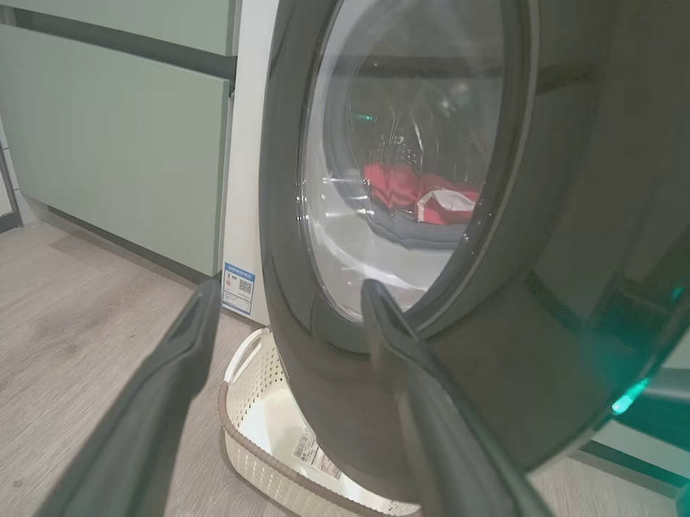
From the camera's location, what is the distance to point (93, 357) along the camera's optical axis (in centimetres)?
60.8

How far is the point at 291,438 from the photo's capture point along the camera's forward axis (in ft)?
1.920

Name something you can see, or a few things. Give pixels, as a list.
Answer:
- drum (395, 146)
- clothes (417, 197)

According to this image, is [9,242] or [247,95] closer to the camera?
[247,95]

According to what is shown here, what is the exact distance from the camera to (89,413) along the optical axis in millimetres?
523

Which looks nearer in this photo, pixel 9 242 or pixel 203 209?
pixel 203 209

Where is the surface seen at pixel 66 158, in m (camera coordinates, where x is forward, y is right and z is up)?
(0.694, -0.600, 0.220)

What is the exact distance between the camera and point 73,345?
2.013 ft

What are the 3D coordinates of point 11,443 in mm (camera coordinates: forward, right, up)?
(449, -503, -281)

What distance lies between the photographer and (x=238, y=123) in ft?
1.765

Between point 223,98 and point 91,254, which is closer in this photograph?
point 223,98

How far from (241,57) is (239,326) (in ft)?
1.708

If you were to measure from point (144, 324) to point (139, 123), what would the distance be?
40.6 cm

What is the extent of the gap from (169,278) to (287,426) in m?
0.480

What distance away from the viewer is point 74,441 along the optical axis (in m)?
0.480

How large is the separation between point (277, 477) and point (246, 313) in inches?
15.29

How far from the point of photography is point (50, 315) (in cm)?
65.4

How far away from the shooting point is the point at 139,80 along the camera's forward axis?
1.830 ft
